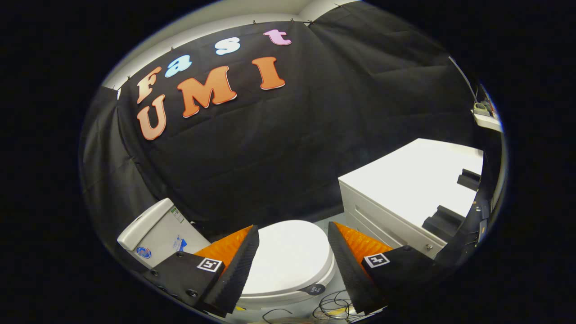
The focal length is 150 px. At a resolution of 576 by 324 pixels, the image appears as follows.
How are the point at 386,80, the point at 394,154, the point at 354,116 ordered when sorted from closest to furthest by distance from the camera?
1. the point at 394,154
2. the point at 386,80
3. the point at 354,116

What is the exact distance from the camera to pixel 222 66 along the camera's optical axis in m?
0.721

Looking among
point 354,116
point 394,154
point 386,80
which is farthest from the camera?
point 354,116

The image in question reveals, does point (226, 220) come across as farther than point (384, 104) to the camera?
Yes

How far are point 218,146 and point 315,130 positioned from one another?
680 mm

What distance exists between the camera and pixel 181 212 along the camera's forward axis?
1000 mm

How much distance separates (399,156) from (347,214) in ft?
1.045

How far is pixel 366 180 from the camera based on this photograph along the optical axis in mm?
371

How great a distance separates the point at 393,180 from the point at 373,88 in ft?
2.916

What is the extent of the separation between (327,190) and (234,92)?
109.7cm

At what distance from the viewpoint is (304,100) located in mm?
930

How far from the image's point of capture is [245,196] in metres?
1.054

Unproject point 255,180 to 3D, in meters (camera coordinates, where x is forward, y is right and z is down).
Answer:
(1.023, -0.261, 0.100)

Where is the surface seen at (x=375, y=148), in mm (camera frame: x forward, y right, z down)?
(1009, 649, -176)

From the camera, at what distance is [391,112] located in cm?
79.0

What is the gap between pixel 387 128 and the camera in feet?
2.862

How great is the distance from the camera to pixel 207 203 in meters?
1.015

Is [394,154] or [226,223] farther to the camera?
[226,223]

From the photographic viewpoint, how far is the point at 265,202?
1.102 meters

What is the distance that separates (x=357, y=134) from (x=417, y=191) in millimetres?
891

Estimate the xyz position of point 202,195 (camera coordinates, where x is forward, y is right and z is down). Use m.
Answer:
(0.984, -0.703, 0.248)

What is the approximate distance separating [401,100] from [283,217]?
1.391 metres

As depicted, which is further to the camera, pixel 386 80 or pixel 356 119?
pixel 356 119
